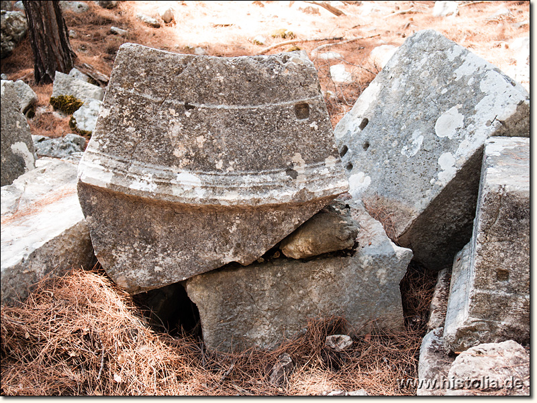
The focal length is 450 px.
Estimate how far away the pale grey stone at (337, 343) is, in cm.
239.5
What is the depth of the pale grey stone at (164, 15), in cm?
749.2
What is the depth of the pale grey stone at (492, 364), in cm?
190.2
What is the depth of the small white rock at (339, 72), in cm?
536.7
